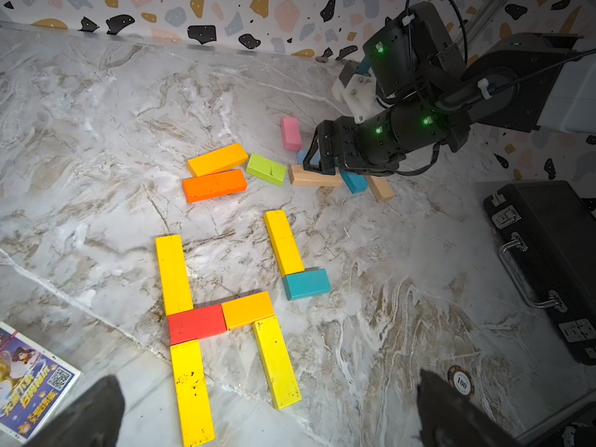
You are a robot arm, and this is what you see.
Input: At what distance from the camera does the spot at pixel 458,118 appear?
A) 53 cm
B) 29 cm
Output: B) 29 cm
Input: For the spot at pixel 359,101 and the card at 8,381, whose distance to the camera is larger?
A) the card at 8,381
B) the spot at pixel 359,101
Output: B) the spot at pixel 359,101
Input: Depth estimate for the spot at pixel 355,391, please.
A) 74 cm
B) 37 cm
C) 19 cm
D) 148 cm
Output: B) 37 cm
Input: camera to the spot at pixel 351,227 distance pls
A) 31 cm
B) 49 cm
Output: B) 49 cm
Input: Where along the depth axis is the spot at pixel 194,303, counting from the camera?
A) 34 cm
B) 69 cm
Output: A) 34 cm
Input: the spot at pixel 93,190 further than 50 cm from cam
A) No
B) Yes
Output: A) No
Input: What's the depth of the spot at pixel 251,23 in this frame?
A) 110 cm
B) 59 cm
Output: B) 59 cm
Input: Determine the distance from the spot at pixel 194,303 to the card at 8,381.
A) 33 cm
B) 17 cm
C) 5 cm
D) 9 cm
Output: B) 17 cm
